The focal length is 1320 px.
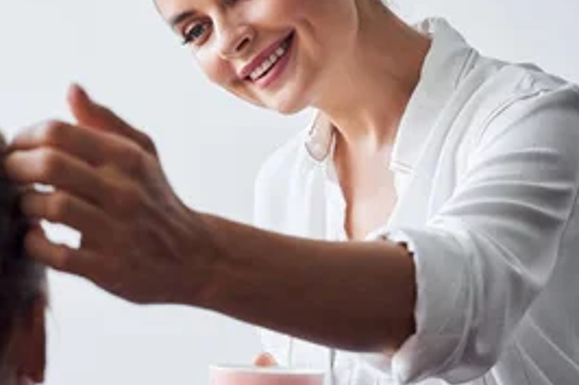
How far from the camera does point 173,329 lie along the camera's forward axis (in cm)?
221

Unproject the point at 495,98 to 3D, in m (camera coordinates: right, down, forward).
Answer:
(0.19, -0.09, 1.22)

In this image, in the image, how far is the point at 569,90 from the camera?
1.16 meters

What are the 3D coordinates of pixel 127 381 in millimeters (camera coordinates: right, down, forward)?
(-278, 324, 2245)

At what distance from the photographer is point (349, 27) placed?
4.46 feet

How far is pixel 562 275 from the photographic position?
4.00ft

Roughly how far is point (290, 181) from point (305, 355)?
0.79 feet

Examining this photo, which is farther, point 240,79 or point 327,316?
point 240,79

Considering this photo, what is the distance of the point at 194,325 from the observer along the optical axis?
2.19m

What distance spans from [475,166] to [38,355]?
1.37ft

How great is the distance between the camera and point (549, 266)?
1029 millimetres

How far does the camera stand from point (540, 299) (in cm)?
120

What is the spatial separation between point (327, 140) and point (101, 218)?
0.78 meters

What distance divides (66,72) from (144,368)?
1.75 ft

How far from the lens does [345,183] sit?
1.47 m

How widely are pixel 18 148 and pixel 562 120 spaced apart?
1.76ft

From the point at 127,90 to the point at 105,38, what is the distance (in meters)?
0.10

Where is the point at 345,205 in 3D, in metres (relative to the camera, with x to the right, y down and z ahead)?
(0.06, 0.01, 1.44)

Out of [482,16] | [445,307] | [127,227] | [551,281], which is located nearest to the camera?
[127,227]

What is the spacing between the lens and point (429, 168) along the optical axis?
1273 mm

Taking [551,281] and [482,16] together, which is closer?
[551,281]

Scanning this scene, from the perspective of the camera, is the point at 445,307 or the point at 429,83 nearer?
the point at 445,307

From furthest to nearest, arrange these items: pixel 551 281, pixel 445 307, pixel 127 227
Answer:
1. pixel 551 281
2. pixel 445 307
3. pixel 127 227
